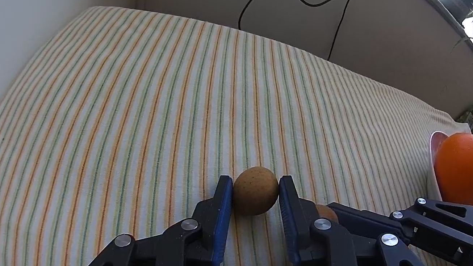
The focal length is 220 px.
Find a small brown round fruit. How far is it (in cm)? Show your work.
Pixel: (255, 190)
Edge pixels: (255, 166), (255, 215)
Size in the image = 215 − 166 = 49 px
True size ≈ 2.6 cm
Depth = focal length × true size ÷ size in the image = 220 × 2.6 ÷ 49 = 11.7 cm
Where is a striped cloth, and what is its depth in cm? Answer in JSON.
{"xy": [120, 127], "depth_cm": 11.7}
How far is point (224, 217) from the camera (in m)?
0.09
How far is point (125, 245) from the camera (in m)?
0.06
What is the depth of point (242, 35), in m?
0.22
